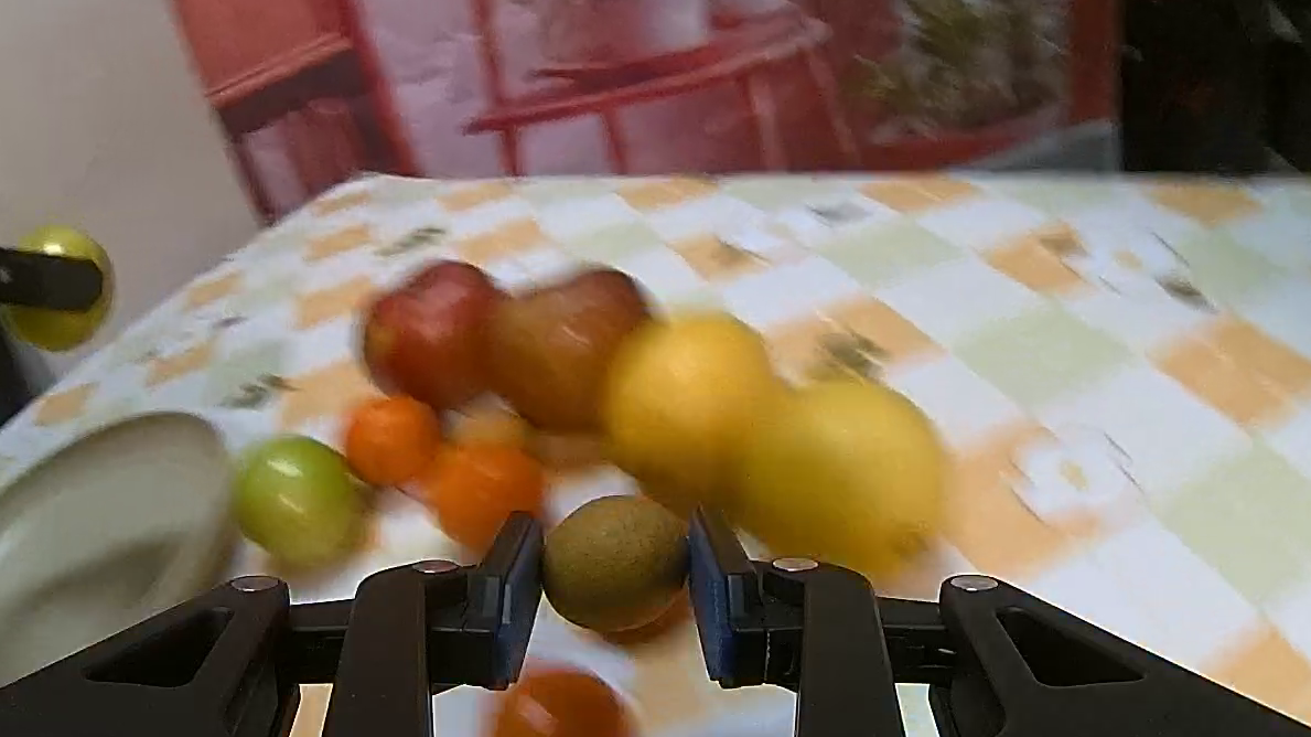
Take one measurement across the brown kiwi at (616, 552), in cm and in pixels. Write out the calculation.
Actual size ≈ 2.4 cm
Edges: (616, 495), (616, 637)
Size in the image = 637 - 495 = 142 px
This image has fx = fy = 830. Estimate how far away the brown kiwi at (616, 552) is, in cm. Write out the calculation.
Depth = focal length × actual size / size in the image = 830 × 2.4 / 142 = 14.0 cm
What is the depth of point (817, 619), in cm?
8.5
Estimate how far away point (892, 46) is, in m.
0.992
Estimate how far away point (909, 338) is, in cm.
30.9
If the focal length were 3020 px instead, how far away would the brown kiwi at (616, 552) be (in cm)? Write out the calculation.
Depth = focal length × actual size / size in the image = 3020 × 2.4 / 142 = 51.0 cm
